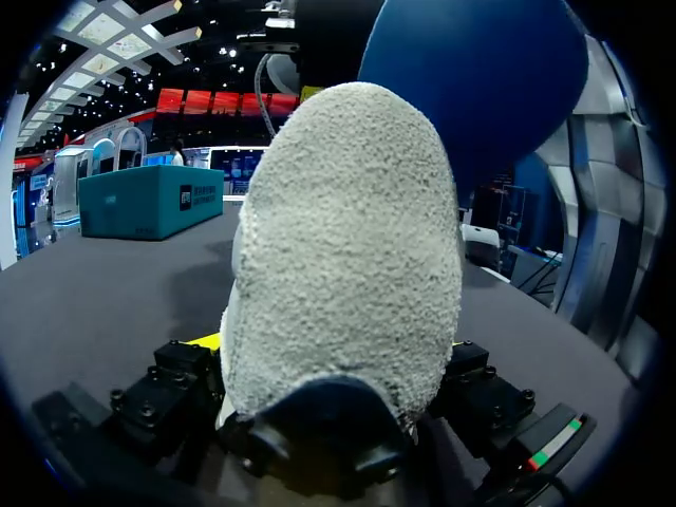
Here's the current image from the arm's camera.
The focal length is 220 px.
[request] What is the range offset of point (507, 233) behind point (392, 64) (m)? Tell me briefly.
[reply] Just about 1.64 m.
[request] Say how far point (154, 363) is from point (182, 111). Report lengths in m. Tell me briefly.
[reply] Looks like 6.01 m.
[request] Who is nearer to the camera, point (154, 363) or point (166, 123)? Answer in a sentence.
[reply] Point (154, 363) is closer.
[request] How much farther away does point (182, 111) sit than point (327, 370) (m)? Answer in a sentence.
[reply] That's about 3.58 m.
